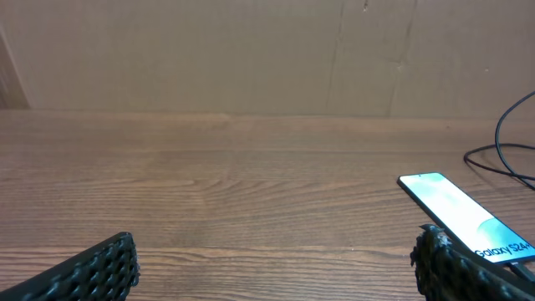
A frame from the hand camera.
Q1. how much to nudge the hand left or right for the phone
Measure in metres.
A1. right 0.247 m

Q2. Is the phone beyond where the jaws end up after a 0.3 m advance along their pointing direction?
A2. no

